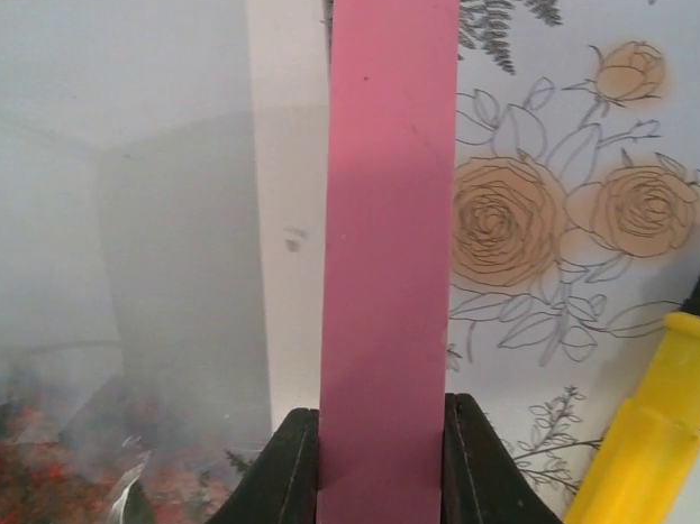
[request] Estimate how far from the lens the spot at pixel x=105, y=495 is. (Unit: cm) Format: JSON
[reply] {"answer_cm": 15.1}
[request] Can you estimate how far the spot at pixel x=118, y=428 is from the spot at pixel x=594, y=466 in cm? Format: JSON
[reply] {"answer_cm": 14.1}
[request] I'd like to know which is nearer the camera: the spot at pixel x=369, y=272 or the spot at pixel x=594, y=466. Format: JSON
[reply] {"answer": "spot at pixel x=369, y=272"}
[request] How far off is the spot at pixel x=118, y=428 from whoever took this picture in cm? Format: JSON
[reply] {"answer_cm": 15.2}
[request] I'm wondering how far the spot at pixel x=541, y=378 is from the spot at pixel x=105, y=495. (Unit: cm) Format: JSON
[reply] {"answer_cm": 13.9}
